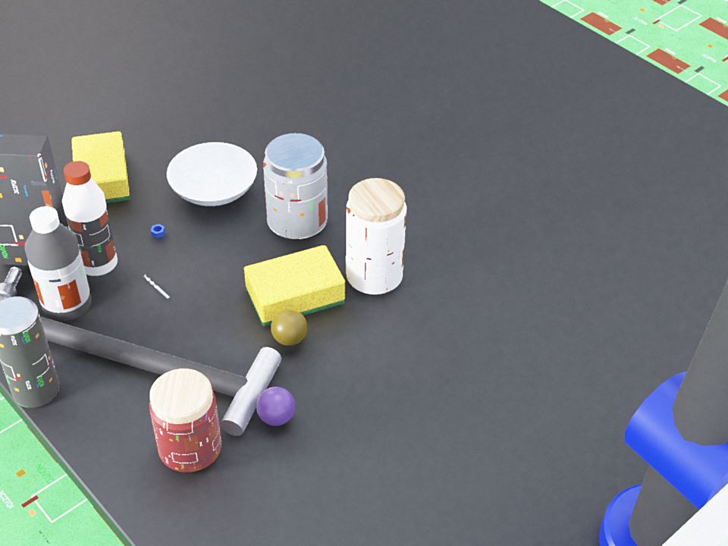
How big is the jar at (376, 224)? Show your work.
Actual span ≈ 14.6 cm
Edge pixels: (376, 178), (376, 293)
Apparent span = 293 - 178 = 115 px
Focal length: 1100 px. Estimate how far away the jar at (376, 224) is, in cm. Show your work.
Depth = focal length · actual span / apparent span = 1100 · 14.6 / 115 = 139.7 cm
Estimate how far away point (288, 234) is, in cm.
142.1
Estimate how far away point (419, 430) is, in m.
1.224
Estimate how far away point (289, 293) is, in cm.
131.2
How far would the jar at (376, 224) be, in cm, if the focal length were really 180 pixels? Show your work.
Depth = focal length · actual span / apparent span = 180 · 14.6 / 115 = 22.9 cm
